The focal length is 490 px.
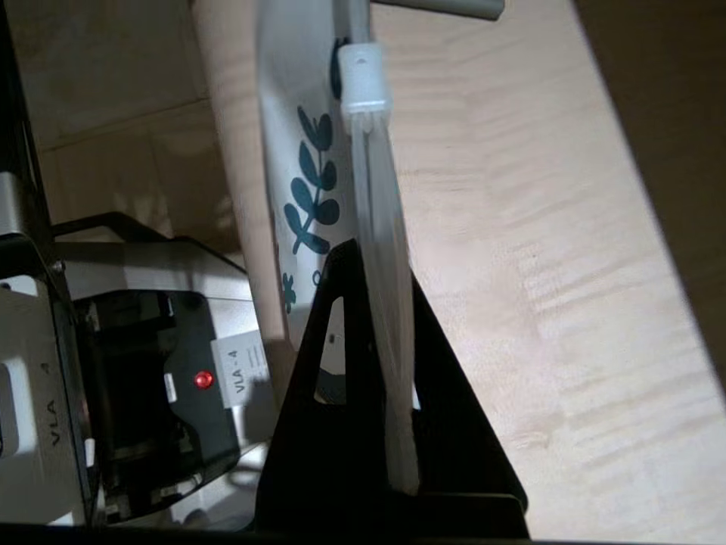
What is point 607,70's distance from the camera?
0.910ft

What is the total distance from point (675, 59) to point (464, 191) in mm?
146

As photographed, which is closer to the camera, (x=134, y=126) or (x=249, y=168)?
(x=249, y=168)

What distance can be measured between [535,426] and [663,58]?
0.701 feet

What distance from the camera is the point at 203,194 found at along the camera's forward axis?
1.01 m

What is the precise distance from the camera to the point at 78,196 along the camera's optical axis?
1.00 metres

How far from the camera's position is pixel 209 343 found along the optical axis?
0.71 metres

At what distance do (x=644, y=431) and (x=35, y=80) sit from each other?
129.1cm

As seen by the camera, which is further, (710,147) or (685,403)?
(710,147)

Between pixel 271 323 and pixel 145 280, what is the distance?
1.836ft

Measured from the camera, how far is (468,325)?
24.1 cm

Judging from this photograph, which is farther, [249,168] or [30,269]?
[30,269]

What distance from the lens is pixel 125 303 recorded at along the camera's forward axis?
740 mm

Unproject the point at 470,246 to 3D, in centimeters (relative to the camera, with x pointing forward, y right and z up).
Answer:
(24.9, 5.3, 1.3)

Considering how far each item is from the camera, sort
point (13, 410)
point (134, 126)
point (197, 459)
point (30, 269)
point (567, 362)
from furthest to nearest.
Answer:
1. point (134, 126)
2. point (197, 459)
3. point (30, 269)
4. point (13, 410)
5. point (567, 362)

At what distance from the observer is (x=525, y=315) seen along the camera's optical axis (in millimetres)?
245

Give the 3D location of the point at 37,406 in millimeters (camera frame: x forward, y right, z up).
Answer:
(313, -220, -90)

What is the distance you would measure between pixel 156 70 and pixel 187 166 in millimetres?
246

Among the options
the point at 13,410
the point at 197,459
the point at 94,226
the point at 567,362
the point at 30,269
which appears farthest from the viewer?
the point at 94,226

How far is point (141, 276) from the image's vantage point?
722 millimetres

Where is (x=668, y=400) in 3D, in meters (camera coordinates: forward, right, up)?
(0.245, 0.145, -0.061)

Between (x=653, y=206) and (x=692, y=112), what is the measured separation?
0.200ft

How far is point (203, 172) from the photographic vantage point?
3.346 feet
